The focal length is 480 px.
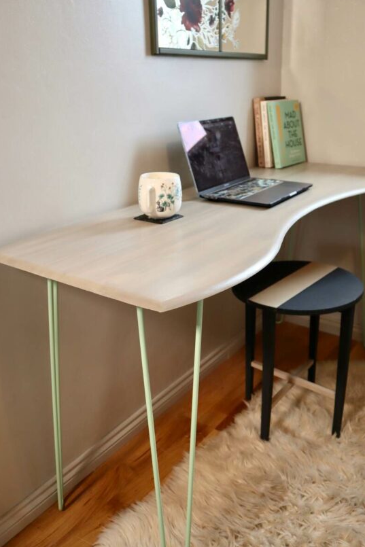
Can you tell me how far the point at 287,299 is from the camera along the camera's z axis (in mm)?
1385

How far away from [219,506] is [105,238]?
79cm

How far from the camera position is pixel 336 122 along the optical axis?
76.3 inches

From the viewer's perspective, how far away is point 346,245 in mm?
2068

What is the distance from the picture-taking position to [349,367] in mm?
1933

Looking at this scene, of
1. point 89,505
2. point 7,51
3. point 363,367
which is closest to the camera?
point 7,51

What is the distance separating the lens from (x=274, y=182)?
1586 millimetres

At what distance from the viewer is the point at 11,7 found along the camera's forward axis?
102cm

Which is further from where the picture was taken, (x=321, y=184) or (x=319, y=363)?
(x=319, y=363)

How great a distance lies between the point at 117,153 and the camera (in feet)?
4.44

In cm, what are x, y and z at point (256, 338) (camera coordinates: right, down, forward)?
(34, 30, 221)

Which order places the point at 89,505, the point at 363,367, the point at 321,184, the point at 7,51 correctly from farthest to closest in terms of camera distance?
the point at 363,367
the point at 321,184
the point at 89,505
the point at 7,51

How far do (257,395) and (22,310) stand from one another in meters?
0.95

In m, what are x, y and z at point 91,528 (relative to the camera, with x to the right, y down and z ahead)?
(-0.24, 0.67, 1.29)

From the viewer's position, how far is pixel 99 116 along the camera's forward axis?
128 cm

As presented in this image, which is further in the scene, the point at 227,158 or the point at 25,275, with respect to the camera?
the point at 227,158

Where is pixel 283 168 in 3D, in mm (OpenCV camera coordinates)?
(395, -414, 1897)

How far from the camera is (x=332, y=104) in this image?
193cm

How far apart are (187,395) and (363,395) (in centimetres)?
64

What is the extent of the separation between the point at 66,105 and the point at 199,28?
0.59 meters

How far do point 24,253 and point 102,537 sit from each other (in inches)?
30.0

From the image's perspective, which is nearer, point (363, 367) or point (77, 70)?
point (77, 70)

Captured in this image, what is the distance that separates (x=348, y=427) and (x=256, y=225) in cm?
82
